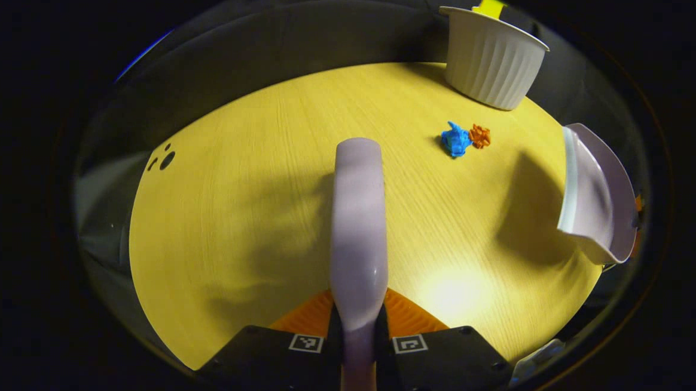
How far from the camera would you say the yellow wooden counter at (x=243, y=211) is?
Answer: 19.2 cm
Compared with the spot at pixel (x=488, y=108), is the broom at (x=358, y=222) farther from the camera?
Answer: no
Can you tell how far the spot at pixel (x=251, y=99) is from the camera?
Answer: 32.6 cm
Give me the range from the camera to the spot at pixel (x=379, y=70).
Answer: 35.2 cm
The spot at pixel (x=319, y=176) vs the spot at pixel (x=347, y=211): how much deeper into the scene is the first?
Answer: 9.5 cm
